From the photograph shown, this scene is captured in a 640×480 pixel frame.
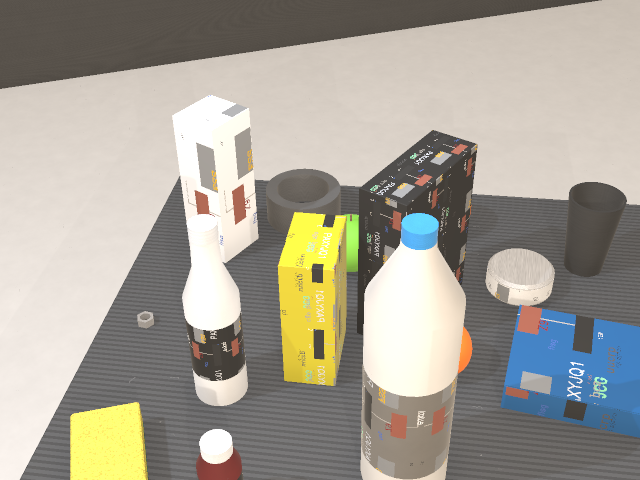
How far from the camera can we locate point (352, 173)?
302.1cm

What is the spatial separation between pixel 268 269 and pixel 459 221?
0.275 m

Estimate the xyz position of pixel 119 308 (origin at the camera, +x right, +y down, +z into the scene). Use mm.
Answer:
(-258, 88, 1068)

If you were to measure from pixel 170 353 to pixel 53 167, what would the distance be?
227.5 cm

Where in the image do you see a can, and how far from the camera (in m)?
[520,277], 1.052 m

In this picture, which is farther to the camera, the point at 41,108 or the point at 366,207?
the point at 41,108

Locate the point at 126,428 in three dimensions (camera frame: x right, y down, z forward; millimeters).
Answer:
(-201, 196, 862)

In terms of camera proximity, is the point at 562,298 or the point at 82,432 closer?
the point at 82,432

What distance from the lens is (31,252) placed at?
104.89 inches

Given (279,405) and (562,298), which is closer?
(279,405)

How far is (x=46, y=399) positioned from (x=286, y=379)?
1393 mm

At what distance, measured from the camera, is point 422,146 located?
3.172ft

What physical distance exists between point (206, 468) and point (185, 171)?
0.449 meters

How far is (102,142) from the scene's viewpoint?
10.603ft

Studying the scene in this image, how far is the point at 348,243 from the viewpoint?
3.522 feet

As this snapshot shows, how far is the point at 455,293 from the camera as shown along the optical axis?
0.698m

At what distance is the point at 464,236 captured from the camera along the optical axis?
1.041 metres

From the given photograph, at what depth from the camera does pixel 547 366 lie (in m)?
0.925
